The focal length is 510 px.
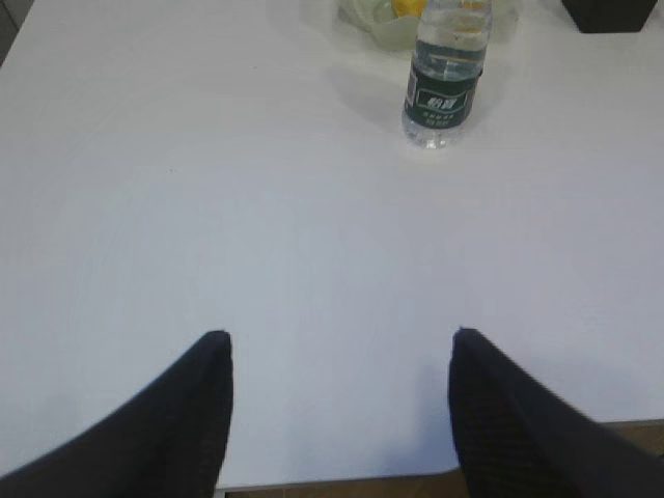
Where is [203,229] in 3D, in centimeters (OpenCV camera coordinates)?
(-10.3, -0.2, 41.0)

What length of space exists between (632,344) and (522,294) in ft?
0.259

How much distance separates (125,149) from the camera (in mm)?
457

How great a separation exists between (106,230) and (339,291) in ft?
0.630

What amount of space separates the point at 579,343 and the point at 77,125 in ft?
1.504

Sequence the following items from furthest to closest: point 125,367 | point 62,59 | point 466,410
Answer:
point 62,59
point 125,367
point 466,410

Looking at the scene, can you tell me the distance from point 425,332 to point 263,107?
26.8cm

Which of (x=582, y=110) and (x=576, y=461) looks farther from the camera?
(x=582, y=110)

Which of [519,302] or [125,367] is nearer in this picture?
[125,367]

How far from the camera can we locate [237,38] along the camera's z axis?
0.553 metres

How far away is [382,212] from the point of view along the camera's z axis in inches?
16.68

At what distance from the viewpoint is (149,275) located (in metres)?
0.385

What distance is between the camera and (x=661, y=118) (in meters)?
0.494

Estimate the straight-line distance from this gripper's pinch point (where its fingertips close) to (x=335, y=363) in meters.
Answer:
0.235

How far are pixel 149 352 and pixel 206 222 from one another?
112 mm

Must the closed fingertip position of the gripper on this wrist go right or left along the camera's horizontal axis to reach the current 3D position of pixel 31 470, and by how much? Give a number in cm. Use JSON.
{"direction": "left", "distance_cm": 4.2}

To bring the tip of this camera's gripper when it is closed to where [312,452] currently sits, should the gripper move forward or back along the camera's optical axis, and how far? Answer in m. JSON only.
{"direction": "forward", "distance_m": 0.196}

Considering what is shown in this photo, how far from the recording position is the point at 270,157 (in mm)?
457

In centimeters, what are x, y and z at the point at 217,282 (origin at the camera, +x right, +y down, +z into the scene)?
(-8.6, 3.8, 38.3)

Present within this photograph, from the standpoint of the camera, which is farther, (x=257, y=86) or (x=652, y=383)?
(x=257, y=86)

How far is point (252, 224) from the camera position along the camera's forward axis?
16.29 inches

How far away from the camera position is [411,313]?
14.61 inches

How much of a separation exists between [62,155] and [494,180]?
0.379 metres

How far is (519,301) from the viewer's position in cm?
37.9

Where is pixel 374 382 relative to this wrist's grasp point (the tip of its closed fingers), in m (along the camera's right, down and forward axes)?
(0.026, 0.069, 0.222)

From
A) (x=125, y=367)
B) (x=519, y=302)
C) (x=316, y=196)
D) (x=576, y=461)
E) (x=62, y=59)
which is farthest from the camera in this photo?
(x=62, y=59)

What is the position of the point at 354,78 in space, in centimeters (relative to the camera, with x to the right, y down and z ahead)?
(2.3, -15.6, 52.0)
